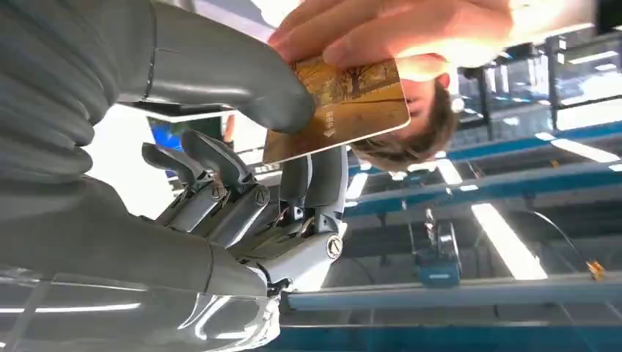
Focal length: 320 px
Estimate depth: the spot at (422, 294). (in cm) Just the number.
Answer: 212.3
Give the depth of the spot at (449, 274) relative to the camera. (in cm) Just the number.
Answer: 189.1
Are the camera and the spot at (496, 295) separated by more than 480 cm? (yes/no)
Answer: no
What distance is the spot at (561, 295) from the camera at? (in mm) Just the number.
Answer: 1774
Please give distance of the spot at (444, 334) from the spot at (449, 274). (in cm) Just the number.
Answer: 33.7
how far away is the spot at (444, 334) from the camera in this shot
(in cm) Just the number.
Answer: 179.8
